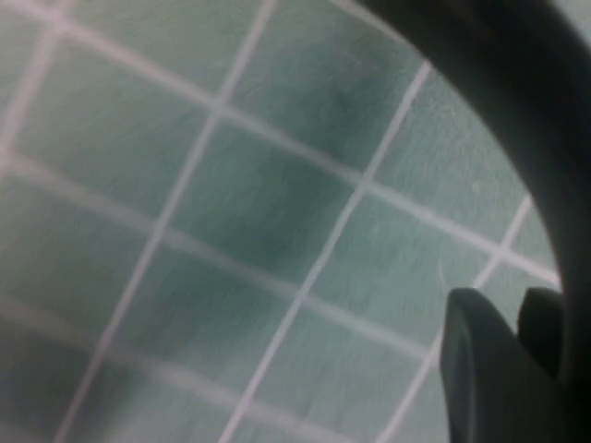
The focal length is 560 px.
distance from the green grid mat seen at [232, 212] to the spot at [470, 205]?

65 mm

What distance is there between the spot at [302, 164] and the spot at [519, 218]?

61 mm

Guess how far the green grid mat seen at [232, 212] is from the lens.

153 mm

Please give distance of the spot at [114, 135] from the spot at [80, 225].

26 mm

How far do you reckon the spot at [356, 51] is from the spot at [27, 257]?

103 mm

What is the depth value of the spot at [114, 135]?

145 mm

